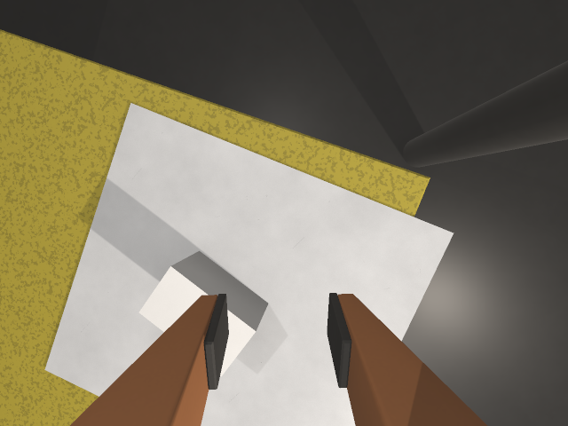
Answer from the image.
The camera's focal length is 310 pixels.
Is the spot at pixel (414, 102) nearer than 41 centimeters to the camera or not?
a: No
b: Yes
a
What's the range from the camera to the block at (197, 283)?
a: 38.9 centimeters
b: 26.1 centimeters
b
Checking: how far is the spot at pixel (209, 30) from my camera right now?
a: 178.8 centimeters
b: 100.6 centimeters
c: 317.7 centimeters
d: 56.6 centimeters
b
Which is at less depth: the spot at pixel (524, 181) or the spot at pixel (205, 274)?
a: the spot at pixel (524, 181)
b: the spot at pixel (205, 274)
b
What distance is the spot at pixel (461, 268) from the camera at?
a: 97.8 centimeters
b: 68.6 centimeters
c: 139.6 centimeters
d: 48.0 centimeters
a
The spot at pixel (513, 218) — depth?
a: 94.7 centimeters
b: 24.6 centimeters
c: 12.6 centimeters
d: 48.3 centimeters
a
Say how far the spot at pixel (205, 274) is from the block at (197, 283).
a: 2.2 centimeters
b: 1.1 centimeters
a
